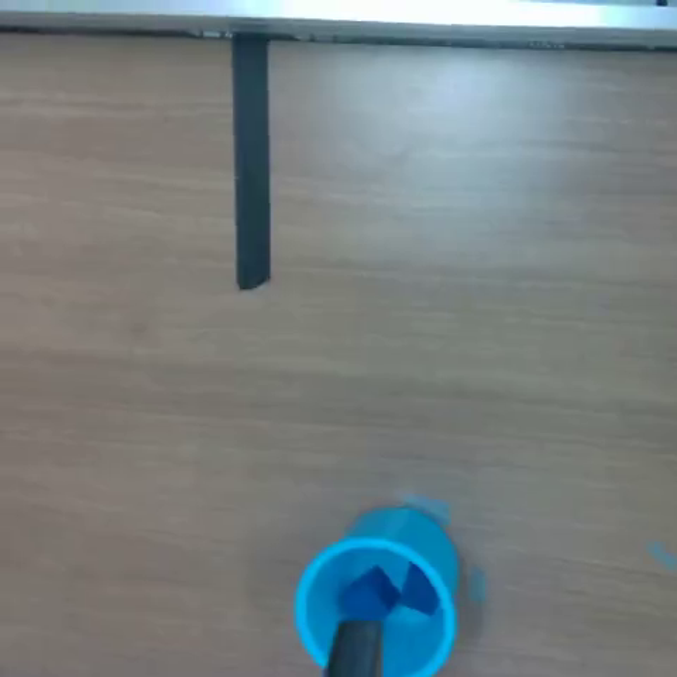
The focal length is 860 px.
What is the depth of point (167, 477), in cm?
60.9
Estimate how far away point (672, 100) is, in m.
0.511
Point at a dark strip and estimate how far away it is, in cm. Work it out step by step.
Pixel: (250, 161)
Opposite edges: (234, 162), (269, 161)
Apparent span = √((269 − 234)² + (162 − 161)²) = 35 px
Real span ≈ 2.3 cm
Distance = focal length × real span / apparent span = 860 × 2.3 / 35 = 56.5 cm
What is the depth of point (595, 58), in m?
0.513
